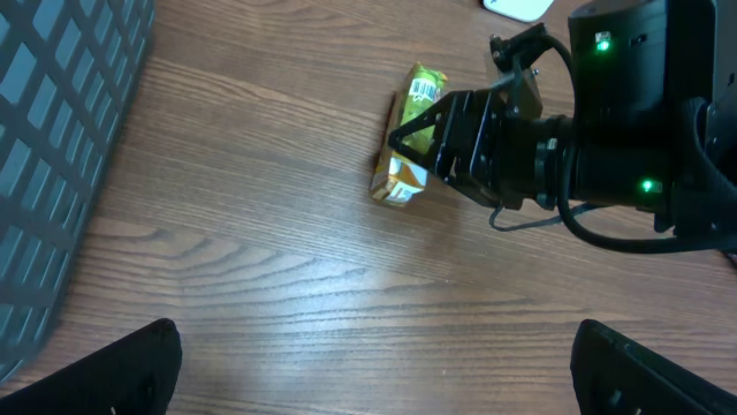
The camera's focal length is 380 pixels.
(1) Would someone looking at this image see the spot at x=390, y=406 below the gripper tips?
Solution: Yes.
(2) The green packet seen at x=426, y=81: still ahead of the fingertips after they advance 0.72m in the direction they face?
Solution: no
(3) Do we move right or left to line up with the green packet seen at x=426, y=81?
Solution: Compared with the jaws, the green packet seen at x=426, y=81 is off to the right.
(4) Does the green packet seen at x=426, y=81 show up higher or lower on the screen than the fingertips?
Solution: In the picture, the green packet seen at x=426, y=81 appears higher than the fingertips.
